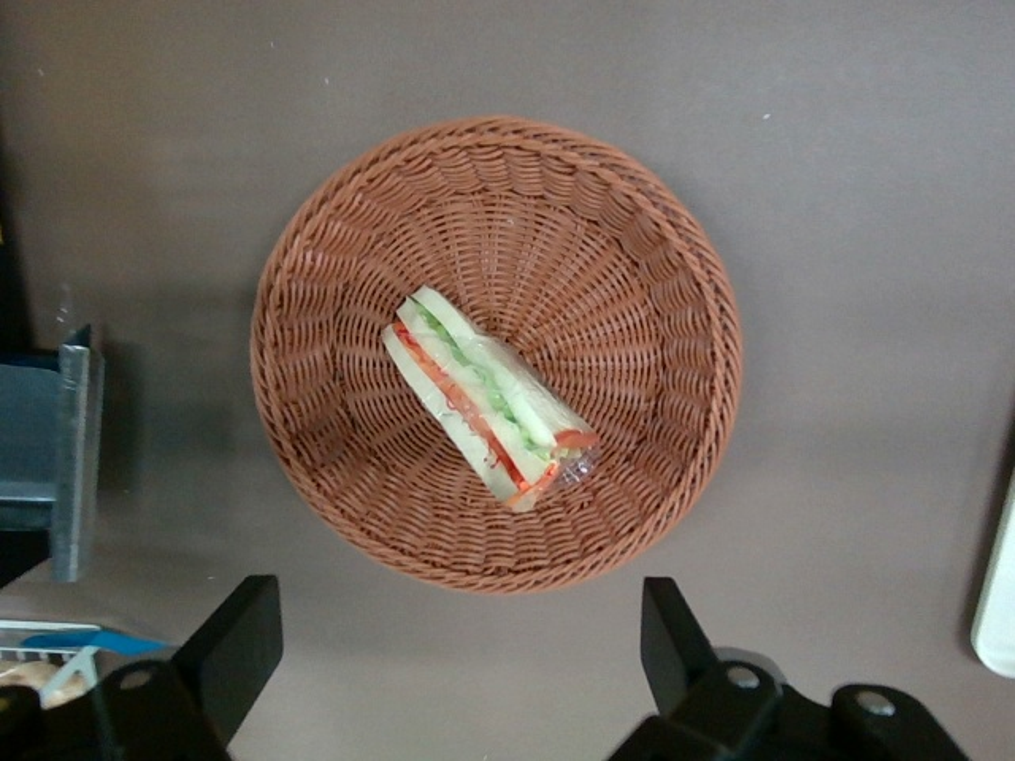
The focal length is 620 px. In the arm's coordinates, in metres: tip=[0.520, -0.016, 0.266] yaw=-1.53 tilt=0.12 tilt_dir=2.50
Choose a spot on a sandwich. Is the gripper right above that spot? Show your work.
Sandwich: pixel (487, 398)
Where the gripper would land: (509, 410)
Gap right in the picture ≈ -0.013 m
Gap up in the picture ≈ 0.005 m
Picture right, in the arm's axes = (cos(yaw), sin(yaw)) = (cos(-1.53), sin(-1.53)) = (0.041, -0.999)
Picture up, in the arm's axes = (-sin(yaw), cos(yaw)) = (0.999, 0.041)
Move = gap right × picture right + gap up × picture up = -0.013 × (0.041, -0.999) + 0.005 × (0.999, 0.041) = (0.004, 0.013) m
Goal = tip + move = (0.520, -0.016) + (0.004, 0.013) = (0.524, -0.003) m
Distance to move = √(0.004² + 0.013²) = 0.014 m
Lined up (within 0.02 m)? 0.014 < 0.02, so yes
